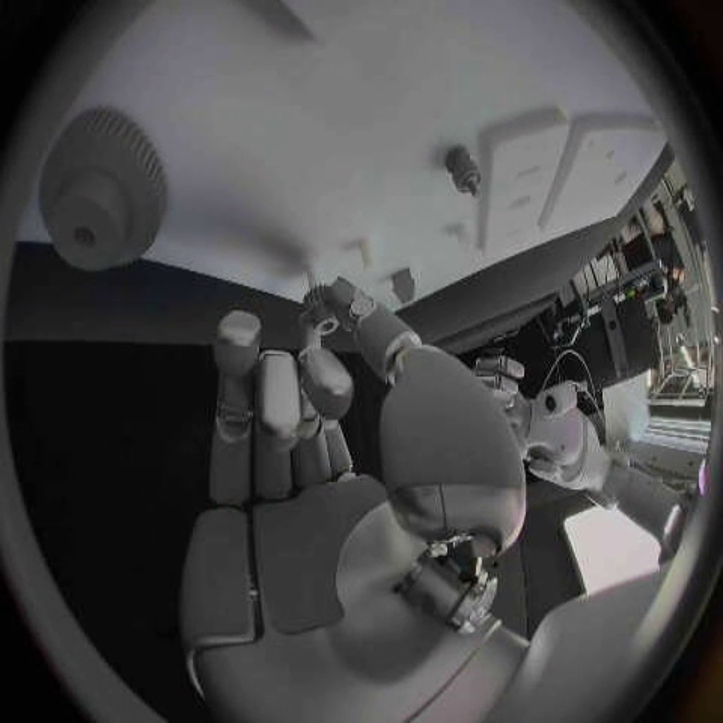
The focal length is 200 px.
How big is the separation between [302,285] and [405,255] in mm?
85

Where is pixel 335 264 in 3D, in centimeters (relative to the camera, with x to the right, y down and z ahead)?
(-1.5, -5.6, 14.1)

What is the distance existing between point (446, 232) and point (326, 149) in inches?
4.19

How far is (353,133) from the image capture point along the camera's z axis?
0.06 metres

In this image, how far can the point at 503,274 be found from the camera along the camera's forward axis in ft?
0.82

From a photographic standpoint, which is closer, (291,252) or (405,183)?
(405,183)

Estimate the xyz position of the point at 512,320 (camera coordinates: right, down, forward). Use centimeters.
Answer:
(75.1, -15.6, 79.1)

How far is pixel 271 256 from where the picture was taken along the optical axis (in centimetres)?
11.3

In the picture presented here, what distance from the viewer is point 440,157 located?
75 millimetres

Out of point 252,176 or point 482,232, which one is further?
point 482,232

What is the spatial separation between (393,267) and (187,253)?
0.497 ft

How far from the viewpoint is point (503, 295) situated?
35.3 centimetres

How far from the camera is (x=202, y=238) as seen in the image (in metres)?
0.08

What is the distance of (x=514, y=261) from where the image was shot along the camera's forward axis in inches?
8.32

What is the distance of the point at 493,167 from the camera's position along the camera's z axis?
73 mm

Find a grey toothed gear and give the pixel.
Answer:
[100, 187]

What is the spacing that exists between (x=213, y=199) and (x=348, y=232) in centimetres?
7.7

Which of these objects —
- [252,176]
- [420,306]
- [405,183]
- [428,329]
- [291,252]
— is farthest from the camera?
[428,329]
